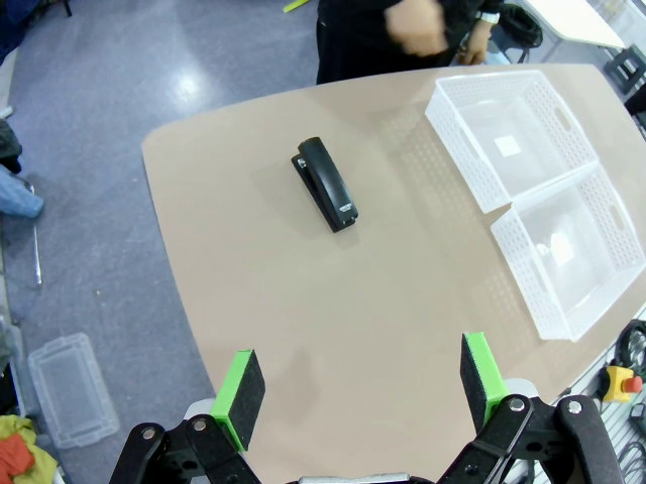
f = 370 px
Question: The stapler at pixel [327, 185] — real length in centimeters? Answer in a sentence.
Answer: Measured along its longest side, the stapler at pixel [327, 185] is about 11.9 centimeters.

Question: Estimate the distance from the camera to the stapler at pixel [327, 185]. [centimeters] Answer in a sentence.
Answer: The camera sees the stapler at pixel [327, 185] at a depth of 43.5 centimeters.

